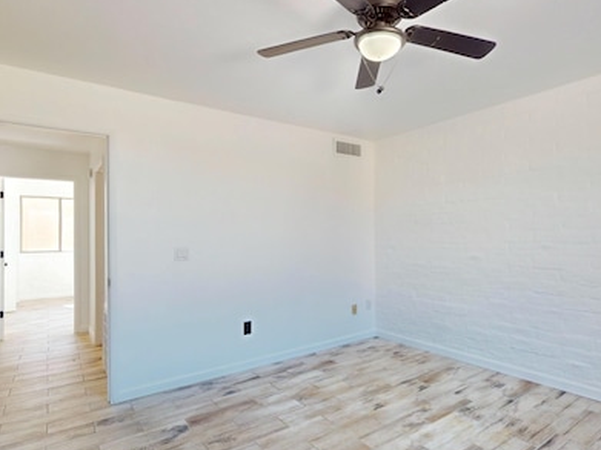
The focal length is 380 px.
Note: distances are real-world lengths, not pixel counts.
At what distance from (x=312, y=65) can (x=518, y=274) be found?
252 cm

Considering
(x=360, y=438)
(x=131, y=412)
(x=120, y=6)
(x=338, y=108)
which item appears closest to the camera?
(x=120, y=6)

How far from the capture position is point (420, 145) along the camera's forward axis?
4177mm

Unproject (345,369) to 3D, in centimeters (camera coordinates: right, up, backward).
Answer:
(44, -139, -360)

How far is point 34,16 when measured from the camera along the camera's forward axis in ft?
6.96

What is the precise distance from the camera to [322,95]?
3.18 m

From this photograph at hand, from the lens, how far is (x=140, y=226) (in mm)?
3212

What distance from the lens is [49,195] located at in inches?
315

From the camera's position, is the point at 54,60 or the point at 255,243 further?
the point at 255,243

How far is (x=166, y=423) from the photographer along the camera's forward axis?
106 inches

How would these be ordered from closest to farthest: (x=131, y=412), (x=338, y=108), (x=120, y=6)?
1. (x=120, y=6)
2. (x=131, y=412)
3. (x=338, y=108)

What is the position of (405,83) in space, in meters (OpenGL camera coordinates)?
(0.82, 1.10, -2.92)

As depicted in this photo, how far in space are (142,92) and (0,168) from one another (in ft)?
9.89

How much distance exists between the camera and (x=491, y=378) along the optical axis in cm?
329

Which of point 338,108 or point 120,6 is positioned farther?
point 338,108

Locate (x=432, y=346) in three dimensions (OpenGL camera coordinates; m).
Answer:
(1.44, -1.32, -4.02)

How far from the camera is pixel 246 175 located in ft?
12.3

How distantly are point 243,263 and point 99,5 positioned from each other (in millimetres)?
2338

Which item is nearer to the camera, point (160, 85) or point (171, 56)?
point (171, 56)

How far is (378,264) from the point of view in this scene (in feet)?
15.5

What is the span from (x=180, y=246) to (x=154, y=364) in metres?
1.01

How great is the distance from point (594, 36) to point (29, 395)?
4.81 metres

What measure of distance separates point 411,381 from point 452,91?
2500 mm
